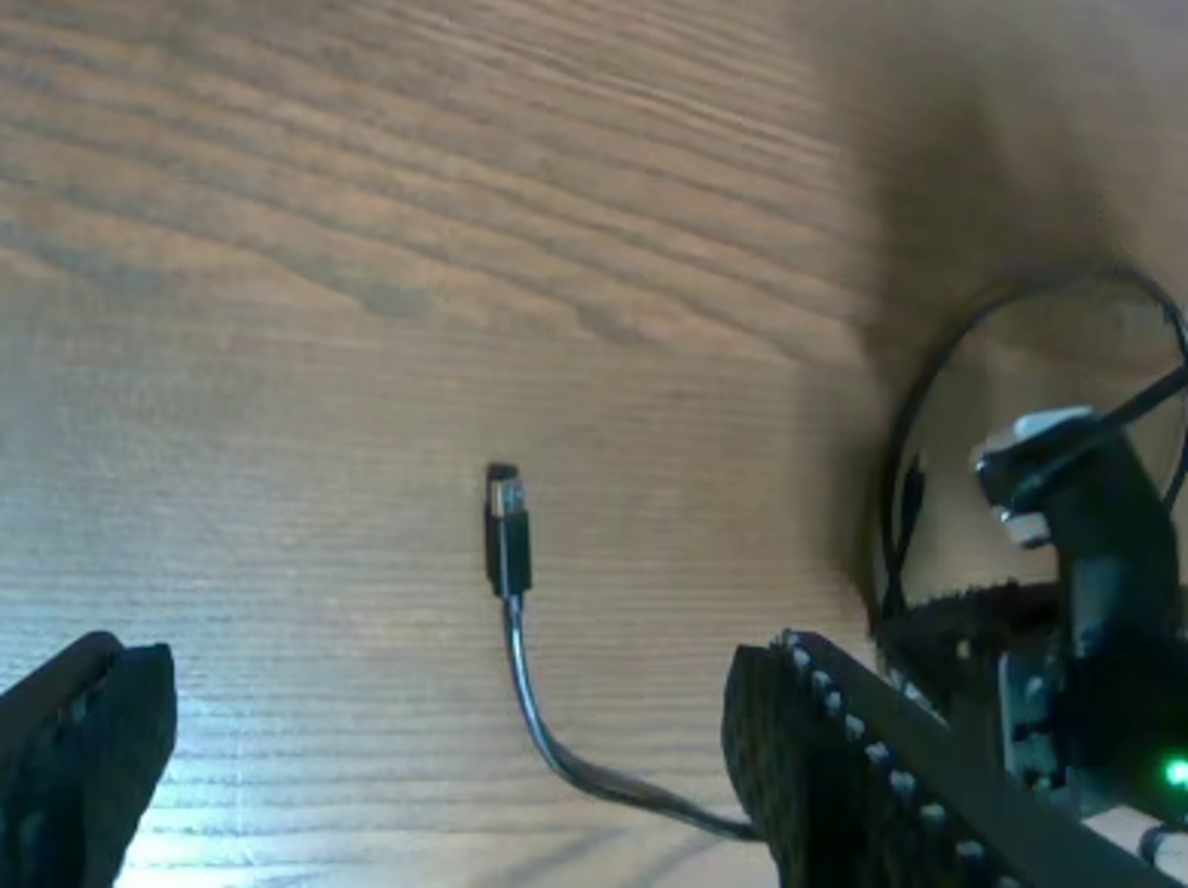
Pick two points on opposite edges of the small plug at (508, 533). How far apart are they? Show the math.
Real size ≈ 4.5 cm
Edge pixels: (508, 465), (508, 596)
Size in pixels = 596 - 465 = 131 px
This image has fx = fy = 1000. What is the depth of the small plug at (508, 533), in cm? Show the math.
Distance from the camera = focal length * real size / size in pixels = 1000 * 4.5 / 131 = 34.4 cm
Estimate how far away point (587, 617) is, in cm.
35.8
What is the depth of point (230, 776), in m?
0.305
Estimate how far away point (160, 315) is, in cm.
28.8
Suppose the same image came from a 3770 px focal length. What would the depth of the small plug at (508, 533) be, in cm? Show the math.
Distance from the camera = focal length * real size / size in pixels = 3770 * 4.5 / 131 = 129.5 cm
